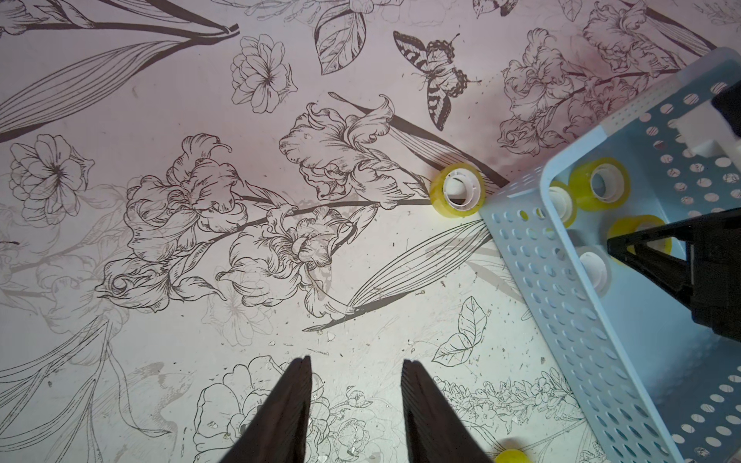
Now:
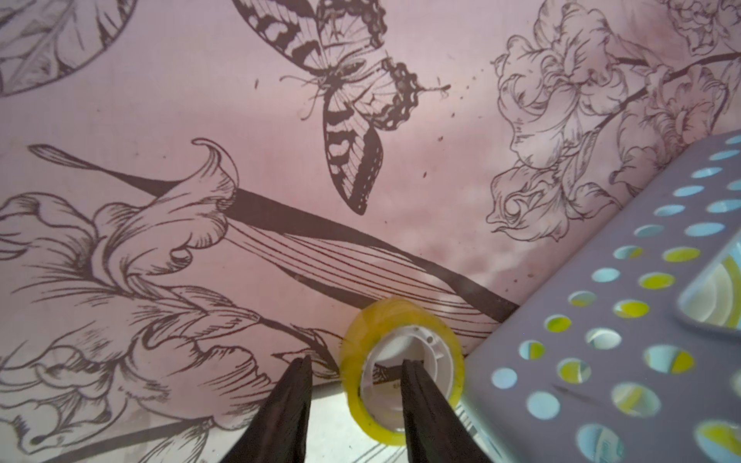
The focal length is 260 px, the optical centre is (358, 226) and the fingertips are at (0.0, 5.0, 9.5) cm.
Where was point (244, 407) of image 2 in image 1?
[391, 201]
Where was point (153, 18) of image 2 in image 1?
[369, 50]
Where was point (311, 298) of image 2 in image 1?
[419, 162]
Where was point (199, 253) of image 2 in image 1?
[379, 137]
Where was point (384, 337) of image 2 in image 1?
[452, 174]
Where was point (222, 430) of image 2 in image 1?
[383, 208]
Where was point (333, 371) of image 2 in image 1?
[427, 194]
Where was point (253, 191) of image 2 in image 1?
[399, 116]
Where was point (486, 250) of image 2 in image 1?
[496, 155]
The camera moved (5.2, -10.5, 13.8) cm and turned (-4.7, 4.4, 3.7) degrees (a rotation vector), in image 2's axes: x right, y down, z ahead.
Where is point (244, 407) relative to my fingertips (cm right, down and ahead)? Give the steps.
Match in image 1: (391, 201)
Lens distortion: small
Without the rotation = (391, 201) rotated by (4.7, -4.4, -3.7) degrees = (369, 178)
Parallax in y = 178 - 407 = -229 px
Pixels from centre = 178 - 226 = -48 px
Depth = (focal length * move down - pixels from centre * move ahead) / parallax = (260 * (-10.5) - (-48) * 13.8) / (-229) = (-2730 - (-662.4)) / (-229) = -2067.6 / (-229) = 9.0 cm
Right of the camera: about -4.0 cm
Down from the camera: about 5.9 cm
From the fingertips = (right, down, depth) - fingertips = (-4.0, 5.9, 9.0) - (0.0, 5.0, 9.5) = (-4.0, 0.9, -0.5) cm
Between the fingers? maybe
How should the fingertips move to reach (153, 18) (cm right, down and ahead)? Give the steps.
Match in image 1: (369, 50)
Lens distortion: small
Without the rotation = (369, 50) rotated by (4.7, -4.4, -3.7) degrees = (336, 17)
Parallax in x = 336 - 153 = 183 px
Pixels from centre = 336 - 358 = -22 px
Depth = (focal length * move right - pixels from centre * move ahead) / parallax = (260 * 5.2 - (-22) * 13.8) / 183 = (1352 - (-303.6)) / 183 = 1655.6 / 183 = 9.0 cm
Right of the camera: about -7.1 cm
Down from the camera: about -6.8 cm
From the fingertips = (right, down, depth) - fingertips = (-7.1, -6.8, 9.0) - (0.0, 5.0, 9.5) = (-7.1, -11.8, -0.5) cm
Between the fingers? no
